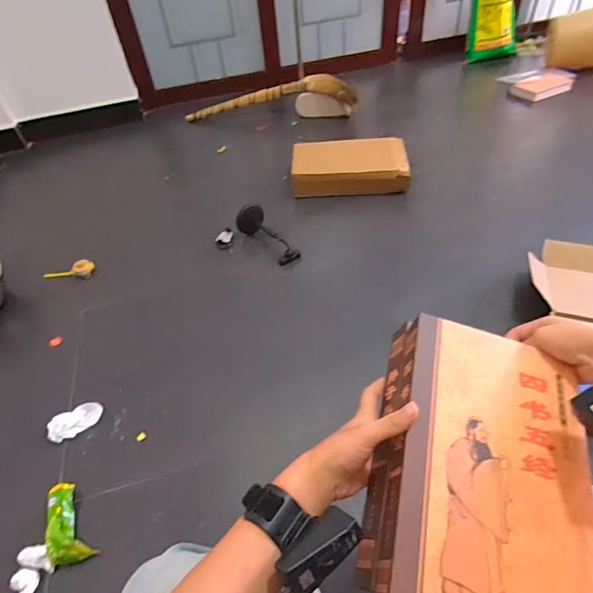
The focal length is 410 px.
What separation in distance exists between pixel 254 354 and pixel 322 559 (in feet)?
2.91

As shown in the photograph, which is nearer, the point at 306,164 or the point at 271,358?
the point at 271,358

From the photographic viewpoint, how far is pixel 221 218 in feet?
6.24

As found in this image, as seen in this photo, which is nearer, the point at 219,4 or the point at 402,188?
the point at 402,188

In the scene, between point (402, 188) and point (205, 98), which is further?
point (205, 98)

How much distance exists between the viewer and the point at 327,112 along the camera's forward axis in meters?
2.16

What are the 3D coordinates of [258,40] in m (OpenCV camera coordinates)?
(-0.221, -1.487, 2.389)

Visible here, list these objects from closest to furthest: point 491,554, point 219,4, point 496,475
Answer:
point 491,554 → point 496,475 → point 219,4

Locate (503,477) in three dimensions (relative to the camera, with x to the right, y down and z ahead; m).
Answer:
(0.182, 0.159, 0.362)

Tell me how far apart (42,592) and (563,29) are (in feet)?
10.12

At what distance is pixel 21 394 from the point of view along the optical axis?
1176 mm

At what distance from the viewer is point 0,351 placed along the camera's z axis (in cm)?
122.6

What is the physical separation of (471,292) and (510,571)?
983 millimetres

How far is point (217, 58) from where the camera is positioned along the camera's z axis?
7.834 ft

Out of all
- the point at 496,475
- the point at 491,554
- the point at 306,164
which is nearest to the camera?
the point at 491,554

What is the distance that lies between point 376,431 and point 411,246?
1351 mm

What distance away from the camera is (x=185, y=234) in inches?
71.94

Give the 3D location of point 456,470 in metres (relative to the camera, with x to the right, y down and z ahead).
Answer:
(0.140, 0.152, 0.360)

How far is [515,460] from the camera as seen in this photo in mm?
371

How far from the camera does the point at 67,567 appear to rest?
0.80 metres

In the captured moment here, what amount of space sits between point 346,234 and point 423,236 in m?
0.30

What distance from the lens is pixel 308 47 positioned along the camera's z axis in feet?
8.15

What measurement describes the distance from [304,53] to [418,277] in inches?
72.47
